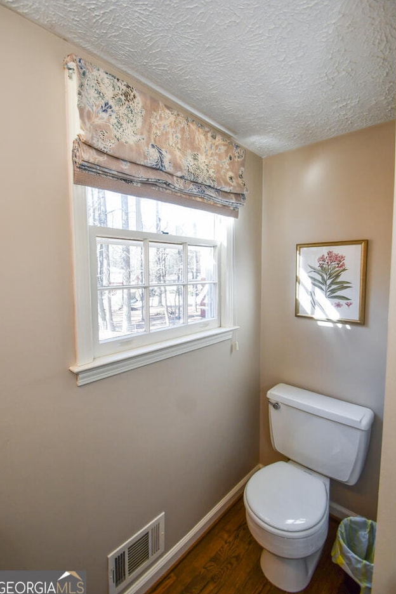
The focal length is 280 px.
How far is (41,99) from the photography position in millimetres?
920

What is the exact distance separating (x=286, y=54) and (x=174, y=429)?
170 cm

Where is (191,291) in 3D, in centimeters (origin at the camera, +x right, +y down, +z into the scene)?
(-4, -3, 160)

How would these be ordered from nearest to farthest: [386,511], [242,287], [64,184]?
[386,511] → [64,184] → [242,287]

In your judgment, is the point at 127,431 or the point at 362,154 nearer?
the point at 127,431

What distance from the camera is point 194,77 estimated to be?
1138mm

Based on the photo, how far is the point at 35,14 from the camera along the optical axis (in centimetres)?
86

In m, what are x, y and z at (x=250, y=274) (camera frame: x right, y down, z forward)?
(0.37, -0.16, 1.93)

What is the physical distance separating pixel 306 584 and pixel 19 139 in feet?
7.57

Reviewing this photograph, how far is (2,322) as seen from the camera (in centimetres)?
88

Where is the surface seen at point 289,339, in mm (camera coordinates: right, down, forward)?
(639, 294, 1926)

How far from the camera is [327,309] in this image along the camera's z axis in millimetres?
1725

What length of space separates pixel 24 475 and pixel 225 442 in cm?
120

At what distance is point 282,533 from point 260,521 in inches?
4.0

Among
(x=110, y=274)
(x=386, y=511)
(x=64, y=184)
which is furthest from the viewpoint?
(x=110, y=274)

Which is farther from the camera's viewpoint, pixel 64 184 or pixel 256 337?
pixel 256 337

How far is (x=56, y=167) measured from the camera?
97 cm

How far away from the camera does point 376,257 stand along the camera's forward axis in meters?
1.54

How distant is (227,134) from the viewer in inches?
63.7

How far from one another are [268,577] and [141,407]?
1.13 metres

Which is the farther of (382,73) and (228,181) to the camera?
(228,181)

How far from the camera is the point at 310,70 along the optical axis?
42.7 inches

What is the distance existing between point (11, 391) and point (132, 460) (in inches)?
25.8
